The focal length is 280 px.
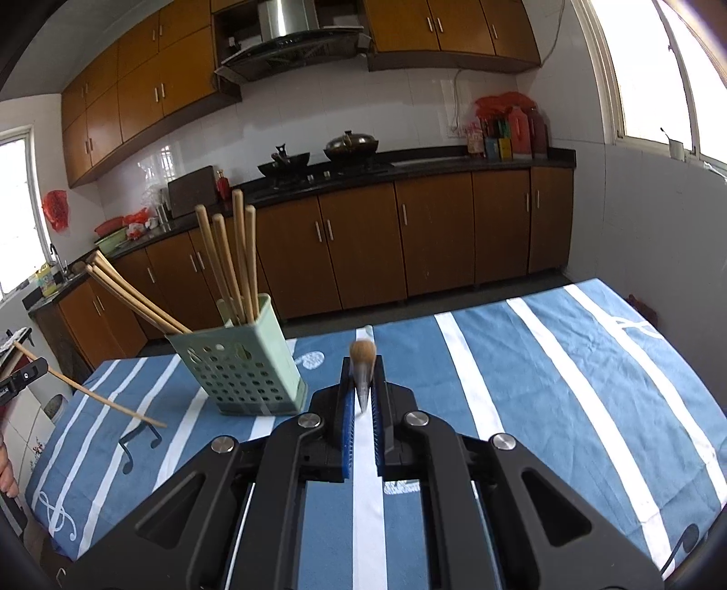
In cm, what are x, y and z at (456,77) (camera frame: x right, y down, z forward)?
(64.9, -151.9, 144.0)

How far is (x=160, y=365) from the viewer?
18.24 inches

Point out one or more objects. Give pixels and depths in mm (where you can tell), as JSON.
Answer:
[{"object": "lidded pan", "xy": [351, 144], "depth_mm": 1339}, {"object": "steel extractor hood", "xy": [291, 41]}]

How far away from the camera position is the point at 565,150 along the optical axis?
4.028 feet

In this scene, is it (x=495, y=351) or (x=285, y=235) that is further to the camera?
(x=285, y=235)

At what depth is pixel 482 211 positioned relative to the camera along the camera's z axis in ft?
4.48

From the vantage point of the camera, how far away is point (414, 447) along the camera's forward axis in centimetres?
7.2

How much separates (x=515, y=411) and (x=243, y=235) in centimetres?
31.6

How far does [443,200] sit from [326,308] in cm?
88.1

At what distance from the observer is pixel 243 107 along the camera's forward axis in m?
1.48

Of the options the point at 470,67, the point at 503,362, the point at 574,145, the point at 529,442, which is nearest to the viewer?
the point at 529,442

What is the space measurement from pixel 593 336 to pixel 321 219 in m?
1.26

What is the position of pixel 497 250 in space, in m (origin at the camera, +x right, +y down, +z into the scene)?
(0.774, -0.256, 1.481)

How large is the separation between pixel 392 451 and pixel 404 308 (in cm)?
156.7

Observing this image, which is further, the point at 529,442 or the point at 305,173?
the point at 305,173

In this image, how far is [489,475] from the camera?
0.06m

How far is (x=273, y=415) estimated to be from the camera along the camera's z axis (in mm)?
323

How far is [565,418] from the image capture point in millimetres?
226
